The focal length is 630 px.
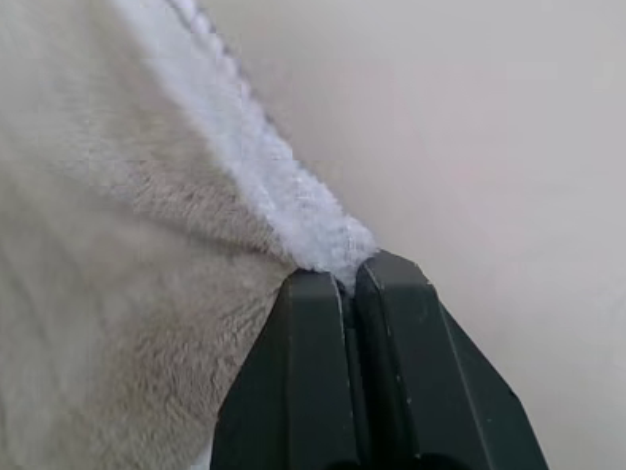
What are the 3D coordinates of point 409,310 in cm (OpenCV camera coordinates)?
(1.1, 0.9, 7.4)

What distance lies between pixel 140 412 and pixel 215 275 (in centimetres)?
2.4

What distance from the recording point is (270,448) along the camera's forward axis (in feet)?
0.20

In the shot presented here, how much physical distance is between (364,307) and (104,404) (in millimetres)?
49

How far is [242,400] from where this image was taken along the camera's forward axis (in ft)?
0.21

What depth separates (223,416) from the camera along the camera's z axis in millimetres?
65

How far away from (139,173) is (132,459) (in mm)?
48

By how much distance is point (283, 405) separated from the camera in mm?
65

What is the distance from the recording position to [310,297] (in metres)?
0.08

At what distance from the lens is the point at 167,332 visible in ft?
0.33

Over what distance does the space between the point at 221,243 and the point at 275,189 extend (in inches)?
0.62

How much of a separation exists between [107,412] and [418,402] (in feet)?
0.19

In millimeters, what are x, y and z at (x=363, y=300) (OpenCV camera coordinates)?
(6, 9, 82)

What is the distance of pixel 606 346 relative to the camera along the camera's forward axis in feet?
0.63

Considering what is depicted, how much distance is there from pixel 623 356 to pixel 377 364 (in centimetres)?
15.1

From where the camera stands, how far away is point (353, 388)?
0.07m

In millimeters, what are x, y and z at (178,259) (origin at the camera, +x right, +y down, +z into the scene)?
(-23, 4, 104)

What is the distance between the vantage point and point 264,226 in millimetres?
94
